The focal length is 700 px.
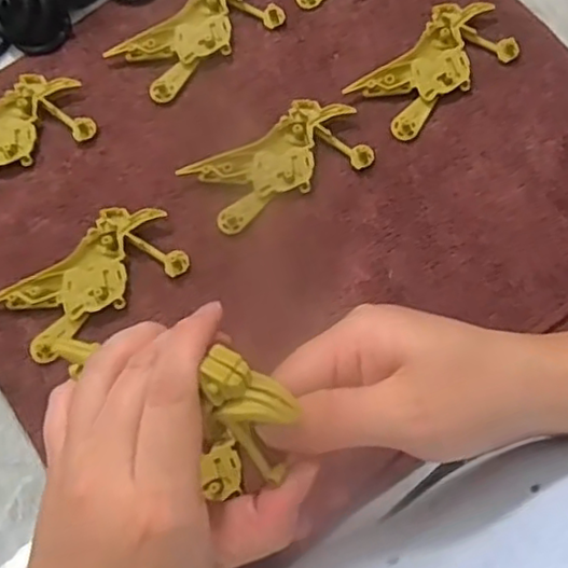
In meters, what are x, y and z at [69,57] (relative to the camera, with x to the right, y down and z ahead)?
(-0.136, -0.144, 0.448)

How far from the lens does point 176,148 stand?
1.404ft

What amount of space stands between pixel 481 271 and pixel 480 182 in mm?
54

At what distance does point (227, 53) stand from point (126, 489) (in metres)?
0.288

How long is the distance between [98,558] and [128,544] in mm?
12

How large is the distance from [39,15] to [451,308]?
306mm

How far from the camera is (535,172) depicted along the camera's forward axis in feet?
1.317

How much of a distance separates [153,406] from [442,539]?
127 millimetres

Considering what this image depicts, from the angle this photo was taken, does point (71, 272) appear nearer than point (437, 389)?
No

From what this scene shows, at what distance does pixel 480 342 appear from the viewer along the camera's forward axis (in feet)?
0.864

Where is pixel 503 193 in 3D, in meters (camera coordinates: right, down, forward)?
(0.129, -0.053, 0.400)

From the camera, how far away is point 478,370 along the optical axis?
0.848 ft

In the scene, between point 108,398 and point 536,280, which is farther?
point 536,280

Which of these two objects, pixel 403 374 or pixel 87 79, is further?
pixel 87 79

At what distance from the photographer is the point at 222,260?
40.8cm

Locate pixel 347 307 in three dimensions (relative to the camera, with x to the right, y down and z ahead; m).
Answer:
(0.036, 0.013, 0.394)

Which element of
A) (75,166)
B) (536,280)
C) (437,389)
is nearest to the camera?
(437,389)

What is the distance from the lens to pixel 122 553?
0.237 meters

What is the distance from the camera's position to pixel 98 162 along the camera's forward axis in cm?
43.1

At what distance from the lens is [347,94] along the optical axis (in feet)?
1.378

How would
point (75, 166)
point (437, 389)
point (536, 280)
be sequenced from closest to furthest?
point (437, 389) < point (536, 280) < point (75, 166)

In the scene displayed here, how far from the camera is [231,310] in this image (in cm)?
40.0

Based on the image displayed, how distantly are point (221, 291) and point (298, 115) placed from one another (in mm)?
114
